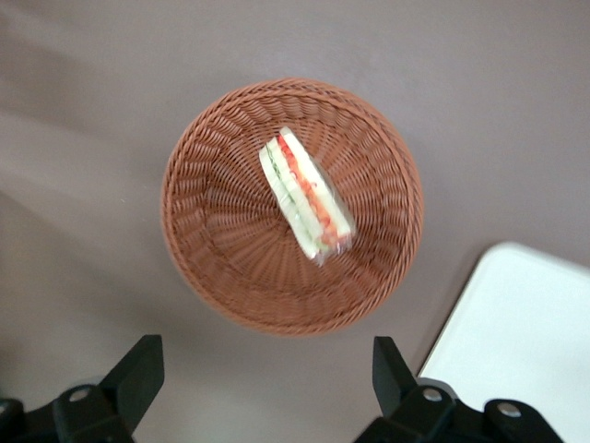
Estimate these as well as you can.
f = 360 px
Prompt: The round reddish-brown wicker basket at pixel column 221, row 250 — depth, in centimetres? Reply in plain English. Not visible? Then just say missing.
Response: Around 46.0 cm.

Prompt: Depth estimate for point column 263, row 273, please. Use centimetres. Reply in plain English.
Response: Approximately 46.7 cm.

Prompt: Locate a cream rectangular tray with one point. Not visible? Then just say missing.
Response: column 525, row 333

Prompt: How far is the sandwich at pixel column 304, row 195 from me, looking through this camera, in centimetres? Reply in plain English. Not visible? Then just say missing.
Response: About 34.6 cm from the camera.

